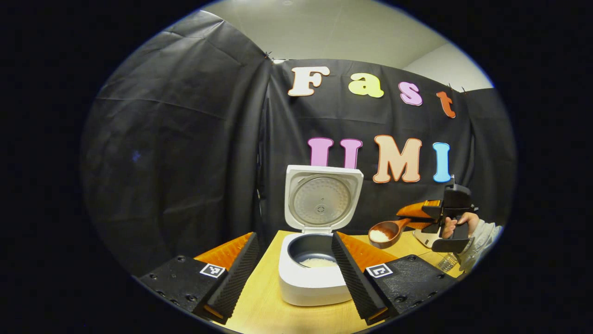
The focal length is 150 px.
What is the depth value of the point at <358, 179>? 0.411 metres
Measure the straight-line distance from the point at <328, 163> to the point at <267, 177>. 0.367 metres
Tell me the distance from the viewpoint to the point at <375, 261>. 0.076 metres
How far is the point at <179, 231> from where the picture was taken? 0.341 metres
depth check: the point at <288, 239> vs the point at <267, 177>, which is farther the point at <267, 177>
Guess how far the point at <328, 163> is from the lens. 0.815 metres
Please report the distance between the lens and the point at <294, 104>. 0.866 metres
